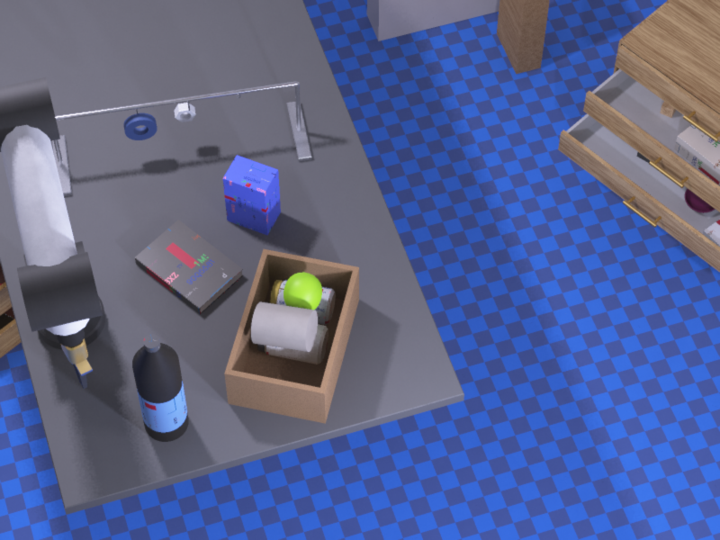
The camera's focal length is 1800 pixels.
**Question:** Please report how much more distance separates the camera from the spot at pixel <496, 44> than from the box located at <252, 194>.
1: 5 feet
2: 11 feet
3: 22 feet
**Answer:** 1

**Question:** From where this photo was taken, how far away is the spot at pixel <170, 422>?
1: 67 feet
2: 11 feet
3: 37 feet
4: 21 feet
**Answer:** 2

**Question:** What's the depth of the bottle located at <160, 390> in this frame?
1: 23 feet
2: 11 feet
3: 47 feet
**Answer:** 2

